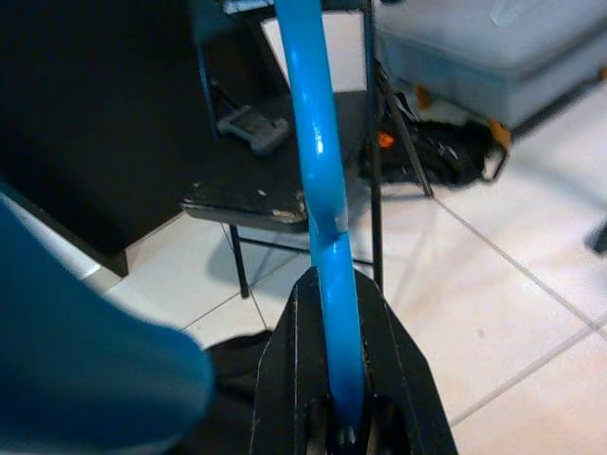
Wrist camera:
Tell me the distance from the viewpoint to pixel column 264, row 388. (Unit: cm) 6.9cm.
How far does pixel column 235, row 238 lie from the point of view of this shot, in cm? 98.4cm.
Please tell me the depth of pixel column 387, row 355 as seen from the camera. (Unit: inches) 2.9in.
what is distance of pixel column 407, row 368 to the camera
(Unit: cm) 7.1cm.
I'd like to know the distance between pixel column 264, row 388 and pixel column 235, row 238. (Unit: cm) 93.1cm.
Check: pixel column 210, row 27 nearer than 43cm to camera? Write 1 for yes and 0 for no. 0
